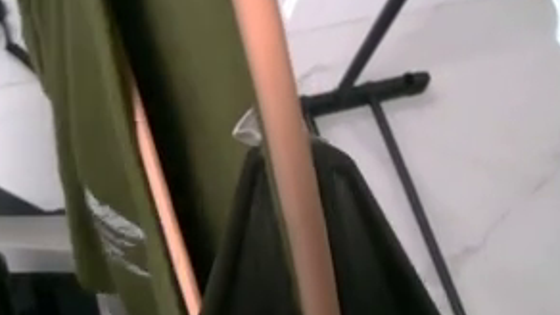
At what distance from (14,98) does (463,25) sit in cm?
94.2

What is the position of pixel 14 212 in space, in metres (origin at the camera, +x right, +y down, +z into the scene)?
(-0.359, 0.074, 0.817)

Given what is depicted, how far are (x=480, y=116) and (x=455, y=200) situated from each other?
20.2 centimetres

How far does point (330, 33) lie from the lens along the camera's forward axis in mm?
1307

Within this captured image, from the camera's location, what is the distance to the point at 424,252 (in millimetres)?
1166

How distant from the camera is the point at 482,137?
1.290m

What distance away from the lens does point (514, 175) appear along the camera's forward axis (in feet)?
4.176

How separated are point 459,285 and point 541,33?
0.622 m

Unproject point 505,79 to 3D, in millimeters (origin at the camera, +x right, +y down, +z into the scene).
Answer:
(478, -165, 1354)

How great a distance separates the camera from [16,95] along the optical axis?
1.097 m

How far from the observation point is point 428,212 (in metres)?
1.203

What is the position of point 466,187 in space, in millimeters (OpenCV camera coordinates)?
(365, 58, 1241)

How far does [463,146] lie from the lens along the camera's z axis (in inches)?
50.16

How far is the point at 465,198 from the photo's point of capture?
1.231m

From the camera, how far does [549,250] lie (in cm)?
122.7
